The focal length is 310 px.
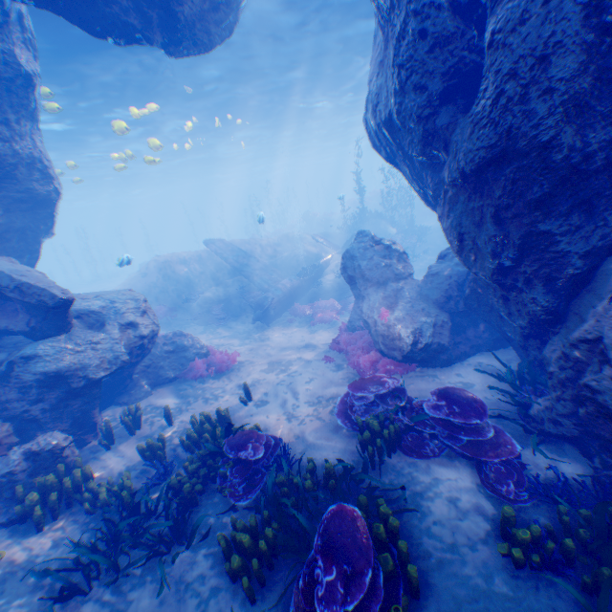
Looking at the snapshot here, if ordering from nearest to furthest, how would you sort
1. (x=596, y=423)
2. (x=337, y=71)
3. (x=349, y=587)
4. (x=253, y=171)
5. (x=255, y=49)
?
(x=349, y=587) < (x=596, y=423) < (x=255, y=49) < (x=337, y=71) < (x=253, y=171)

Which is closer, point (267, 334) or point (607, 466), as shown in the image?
point (607, 466)

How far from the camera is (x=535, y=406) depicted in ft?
19.0

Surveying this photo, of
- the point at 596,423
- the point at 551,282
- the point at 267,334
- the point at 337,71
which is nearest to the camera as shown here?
the point at 596,423

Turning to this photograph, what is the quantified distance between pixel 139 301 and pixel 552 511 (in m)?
10.7

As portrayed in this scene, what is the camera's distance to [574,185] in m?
4.52

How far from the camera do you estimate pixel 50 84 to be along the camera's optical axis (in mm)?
15086

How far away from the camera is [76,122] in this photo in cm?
2031

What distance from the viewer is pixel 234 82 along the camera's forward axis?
63.3 feet

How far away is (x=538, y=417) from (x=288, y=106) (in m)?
28.7

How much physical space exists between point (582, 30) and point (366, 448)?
22.9ft

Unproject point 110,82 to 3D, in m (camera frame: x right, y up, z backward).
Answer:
(-10.29, 11.75, -16.11)

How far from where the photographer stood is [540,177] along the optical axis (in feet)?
14.8

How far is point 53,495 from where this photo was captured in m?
5.71

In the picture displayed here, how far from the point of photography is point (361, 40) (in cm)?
1733

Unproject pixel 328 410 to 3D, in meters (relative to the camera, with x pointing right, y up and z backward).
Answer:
(0.56, -2.63, -7.67)

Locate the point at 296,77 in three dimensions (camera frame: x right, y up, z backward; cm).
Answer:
(-61, 1534, -2058)

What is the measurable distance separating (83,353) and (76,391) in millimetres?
903

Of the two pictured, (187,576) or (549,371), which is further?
(549,371)

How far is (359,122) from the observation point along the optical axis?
3847 centimetres

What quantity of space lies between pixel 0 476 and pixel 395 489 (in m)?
7.27

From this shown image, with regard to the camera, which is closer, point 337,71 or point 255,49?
point 255,49

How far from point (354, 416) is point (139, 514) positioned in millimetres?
4424
